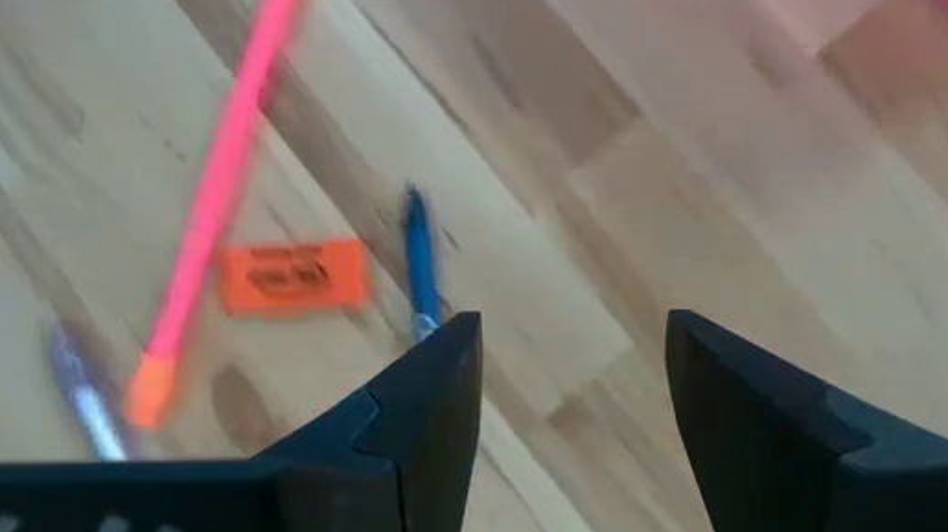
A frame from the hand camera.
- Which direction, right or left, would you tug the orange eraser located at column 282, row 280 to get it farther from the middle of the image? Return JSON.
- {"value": "left"}
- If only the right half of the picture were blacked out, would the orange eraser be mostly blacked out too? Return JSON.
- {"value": "no"}
